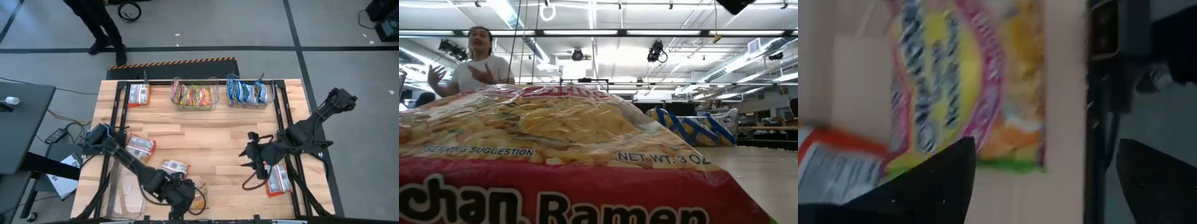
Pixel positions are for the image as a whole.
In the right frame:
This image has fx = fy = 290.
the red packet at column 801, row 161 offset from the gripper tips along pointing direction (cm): 5.1
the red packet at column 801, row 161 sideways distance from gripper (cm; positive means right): -14.2
